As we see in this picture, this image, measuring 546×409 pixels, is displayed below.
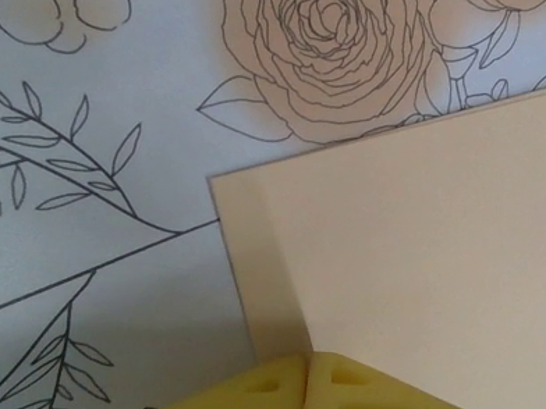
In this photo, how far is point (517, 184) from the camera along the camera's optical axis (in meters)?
0.105

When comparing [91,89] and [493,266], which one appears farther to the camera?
[493,266]

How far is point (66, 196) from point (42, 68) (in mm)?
19

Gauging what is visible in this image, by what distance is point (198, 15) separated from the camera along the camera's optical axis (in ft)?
0.282

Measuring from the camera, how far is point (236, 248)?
0.091 meters

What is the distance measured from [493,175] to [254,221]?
48 mm

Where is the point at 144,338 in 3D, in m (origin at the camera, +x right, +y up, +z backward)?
(-0.021, -0.021, -0.088)

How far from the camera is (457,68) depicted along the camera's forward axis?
0.100 metres

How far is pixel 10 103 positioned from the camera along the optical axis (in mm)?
80

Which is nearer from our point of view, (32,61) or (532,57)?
(32,61)

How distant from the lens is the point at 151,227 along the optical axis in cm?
8.7

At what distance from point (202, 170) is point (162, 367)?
3.3 cm

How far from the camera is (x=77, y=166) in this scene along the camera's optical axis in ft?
0.273

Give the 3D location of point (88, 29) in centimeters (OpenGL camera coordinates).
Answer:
(-2.8, 2.6, -8.2)

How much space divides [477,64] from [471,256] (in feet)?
0.121

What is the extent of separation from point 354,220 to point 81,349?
49 mm

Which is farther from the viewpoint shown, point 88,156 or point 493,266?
point 493,266

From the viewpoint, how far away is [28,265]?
8.3 cm

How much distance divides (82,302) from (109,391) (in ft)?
0.049

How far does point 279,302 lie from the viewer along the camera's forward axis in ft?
0.307

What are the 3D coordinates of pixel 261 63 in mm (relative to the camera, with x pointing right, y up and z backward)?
(-2, 24, -89)
